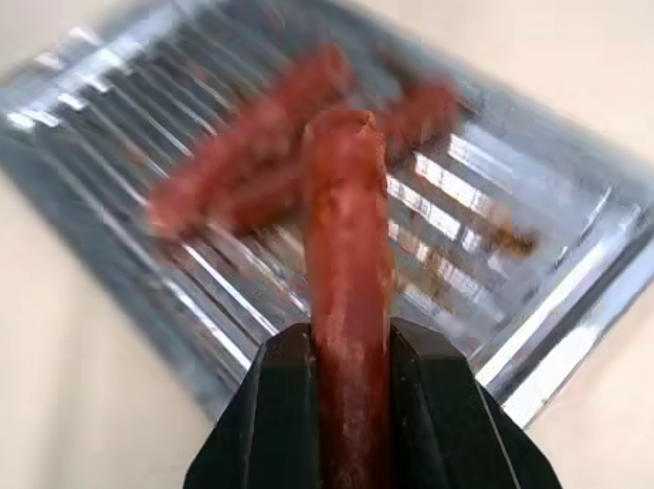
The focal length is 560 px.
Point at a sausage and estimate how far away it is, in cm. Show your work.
Position in the image: (263, 132)
Edges: (150, 225), (348, 61)
Apparent span = sqrt((348 - 150)^2 + (225 - 61)^2) = 257 px
Real span ≈ 9.6 cm
Depth = focal length * real span / apparent span = 560 * 9.6 / 257 = 20.9 cm
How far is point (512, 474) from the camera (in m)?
0.06
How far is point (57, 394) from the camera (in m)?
0.19
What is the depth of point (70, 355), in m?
0.19
